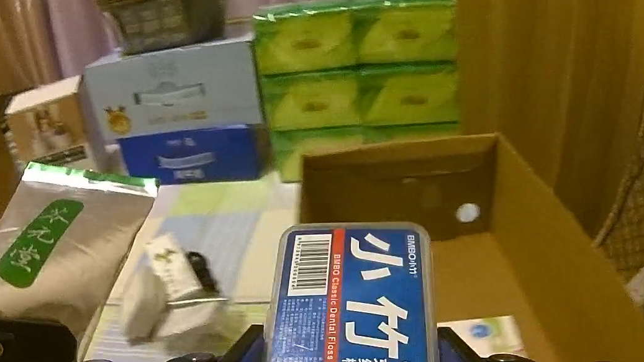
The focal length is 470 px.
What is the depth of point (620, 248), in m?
0.834
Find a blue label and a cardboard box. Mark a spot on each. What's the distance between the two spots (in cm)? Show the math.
Blue label: at (349, 326), depth ≈ 12.8 cm
Cardboard box: at (512, 251), depth ≈ 47.7 cm
Difference in the image plane ≈ 17.3 cm
Depth difference = 47.7 - 12.8 = 34.9 cm
Total distance = √(difference in the image plane² + depth difference²) = √(17.3² + 34.9²) = 39.0 cm
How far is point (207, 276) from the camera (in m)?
0.496
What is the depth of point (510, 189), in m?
0.458
